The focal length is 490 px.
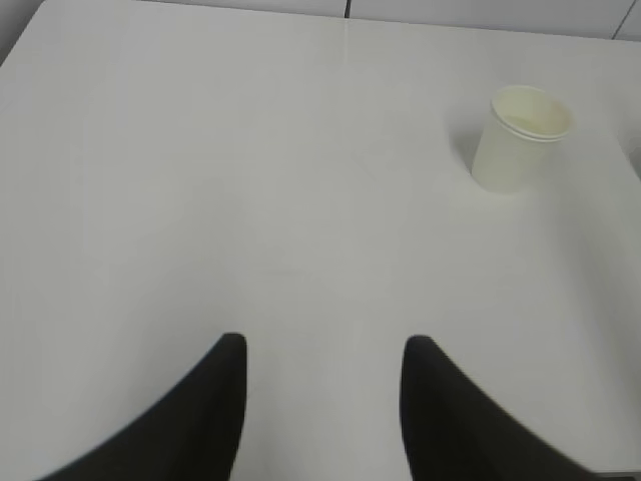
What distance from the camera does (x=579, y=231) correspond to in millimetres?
473

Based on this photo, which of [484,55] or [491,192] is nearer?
[491,192]

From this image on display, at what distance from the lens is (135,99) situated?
519 mm

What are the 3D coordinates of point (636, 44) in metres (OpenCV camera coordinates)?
(0.462, -0.262, 0.727)

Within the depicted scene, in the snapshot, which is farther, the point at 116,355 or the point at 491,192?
the point at 491,192

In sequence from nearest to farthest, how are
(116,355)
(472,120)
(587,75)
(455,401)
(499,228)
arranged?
1. (455,401)
2. (116,355)
3. (499,228)
4. (472,120)
5. (587,75)

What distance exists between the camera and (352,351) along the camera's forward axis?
0.367 metres

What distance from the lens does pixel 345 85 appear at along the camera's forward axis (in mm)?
581

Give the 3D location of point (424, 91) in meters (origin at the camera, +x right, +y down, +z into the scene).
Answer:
(0.122, -0.157, 0.591)

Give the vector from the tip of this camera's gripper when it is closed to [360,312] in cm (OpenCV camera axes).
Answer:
(2.8, 3.9, 26.8)

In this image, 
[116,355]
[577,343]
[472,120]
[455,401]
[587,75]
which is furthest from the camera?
[587,75]

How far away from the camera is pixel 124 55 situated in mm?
565

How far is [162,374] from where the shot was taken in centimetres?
34.0

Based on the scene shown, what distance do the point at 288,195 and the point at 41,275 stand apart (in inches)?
8.24

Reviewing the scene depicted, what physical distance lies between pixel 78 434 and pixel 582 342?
371mm

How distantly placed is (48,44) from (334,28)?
344mm

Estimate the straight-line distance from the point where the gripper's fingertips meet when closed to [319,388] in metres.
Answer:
0.242

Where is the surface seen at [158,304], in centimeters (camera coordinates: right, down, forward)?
(-12.3, 6.1, 37.3)

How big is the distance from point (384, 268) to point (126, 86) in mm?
339

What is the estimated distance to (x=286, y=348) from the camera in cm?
36.3

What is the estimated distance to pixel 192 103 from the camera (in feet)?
1.728

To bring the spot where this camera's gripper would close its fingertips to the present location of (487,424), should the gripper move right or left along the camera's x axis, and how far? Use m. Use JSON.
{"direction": "right", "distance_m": 0.025}

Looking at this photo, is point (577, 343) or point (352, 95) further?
point (352, 95)

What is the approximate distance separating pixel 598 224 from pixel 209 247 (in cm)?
36.9

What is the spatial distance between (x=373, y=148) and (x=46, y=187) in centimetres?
30.8

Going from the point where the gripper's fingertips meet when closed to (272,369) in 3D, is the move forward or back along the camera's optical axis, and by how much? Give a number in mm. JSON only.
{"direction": "forward", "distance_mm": 230}

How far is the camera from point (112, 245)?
15.80 inches
